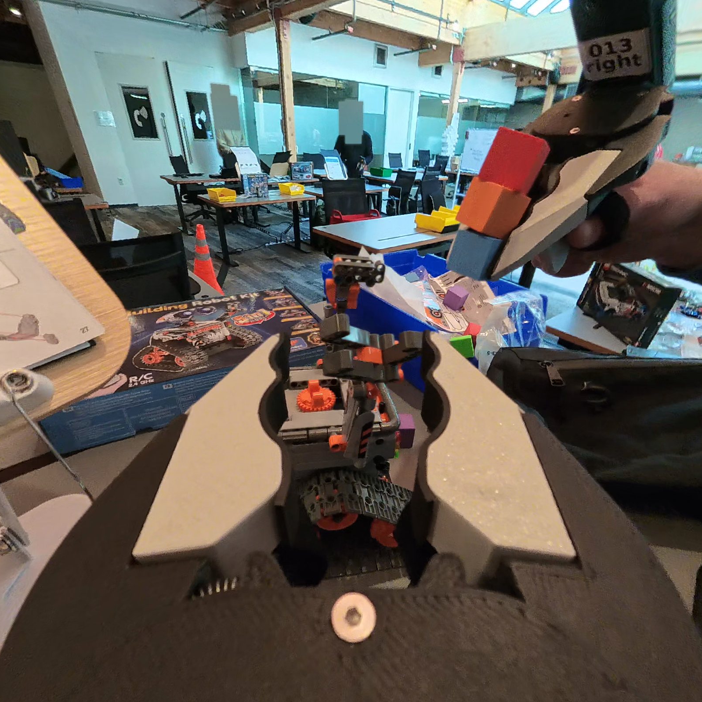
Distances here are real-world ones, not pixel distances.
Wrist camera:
the spot at pixel (306, 399) → the spot at pixel (96, 323) length: 0.14 m.
the spot at pixel (306, 399) distance from viewpoint: 0.26 m.
closer to viewer the spot at pixel (338, 454) vs the spot at pixel (436, 301): The spot at pixel (338, 454).
the spot at pixel (415, 288) camera range: 0.47 m.
